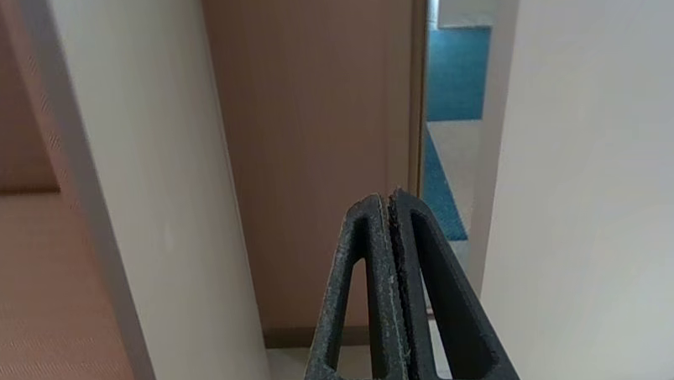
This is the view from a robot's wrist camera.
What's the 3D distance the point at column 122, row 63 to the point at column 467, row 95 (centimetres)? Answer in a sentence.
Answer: The direct distance between the point at column 122, row 63 and the point at column 467, row 95 works out to 178.2 centimetres.
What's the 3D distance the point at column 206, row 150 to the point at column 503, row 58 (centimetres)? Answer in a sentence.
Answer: The direct distance between the point at column 206, row 150 and the point at column 503, row 58 works out to 35.6 centimetres.
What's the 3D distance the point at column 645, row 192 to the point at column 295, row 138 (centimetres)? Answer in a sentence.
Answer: The direct distance between the point at column 645, row 192 and the point at column 295, row 138 works out to 50.1 centimetres.
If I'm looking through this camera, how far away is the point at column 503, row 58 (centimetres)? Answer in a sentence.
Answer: The distance between the lens and the point at column 503, row 58 is 57.5 centimetres.
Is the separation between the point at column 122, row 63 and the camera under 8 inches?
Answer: No
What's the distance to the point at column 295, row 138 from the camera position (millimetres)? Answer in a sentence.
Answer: The point at column 295, row 138 appears at a camera distance of 890 millimetres.
